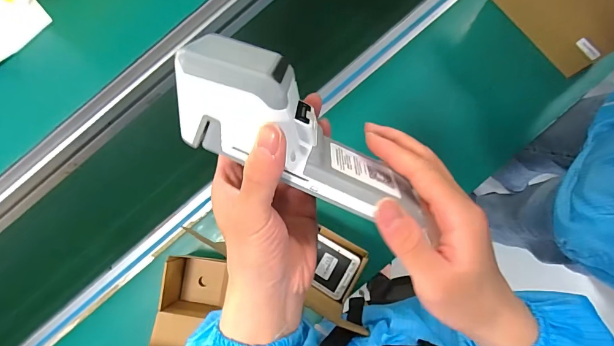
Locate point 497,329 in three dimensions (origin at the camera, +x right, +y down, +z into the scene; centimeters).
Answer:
(13.2, 10.8, 25.2)

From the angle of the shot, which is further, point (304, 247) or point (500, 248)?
point (500, 248)

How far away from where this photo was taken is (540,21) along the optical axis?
0.652 metres

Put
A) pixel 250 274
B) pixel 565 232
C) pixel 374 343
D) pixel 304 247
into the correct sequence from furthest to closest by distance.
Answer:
pixel 565 232, pixel 374 343, pixel 304 247, pixel 250 274

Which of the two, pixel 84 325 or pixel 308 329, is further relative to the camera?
pixel 84 325

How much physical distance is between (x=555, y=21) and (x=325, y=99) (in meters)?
0.423

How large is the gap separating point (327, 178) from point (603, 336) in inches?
9.29

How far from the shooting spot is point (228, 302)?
0.889ft

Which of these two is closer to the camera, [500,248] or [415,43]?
[415,43]

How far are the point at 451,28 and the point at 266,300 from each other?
67.1 cm

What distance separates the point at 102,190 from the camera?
72.2 centimetres

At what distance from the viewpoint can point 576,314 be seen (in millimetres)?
282

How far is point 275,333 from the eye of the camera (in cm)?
26.8

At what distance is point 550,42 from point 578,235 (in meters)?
0.369

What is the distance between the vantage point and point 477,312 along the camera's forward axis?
0.247 meters

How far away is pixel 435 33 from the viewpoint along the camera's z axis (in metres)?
0.726

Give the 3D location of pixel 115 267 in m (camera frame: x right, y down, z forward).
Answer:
(-0.392, 0.193, 0.746)

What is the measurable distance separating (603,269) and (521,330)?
1.072 feet

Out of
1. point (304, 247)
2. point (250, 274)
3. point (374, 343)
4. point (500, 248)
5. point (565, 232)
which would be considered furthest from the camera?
point (500, 248)

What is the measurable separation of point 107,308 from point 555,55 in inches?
39.17

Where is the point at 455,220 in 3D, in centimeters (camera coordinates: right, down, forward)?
(10.2, 3.3, 25.1)

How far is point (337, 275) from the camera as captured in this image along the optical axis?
62.4 cm

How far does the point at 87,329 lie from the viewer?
2.453 ft
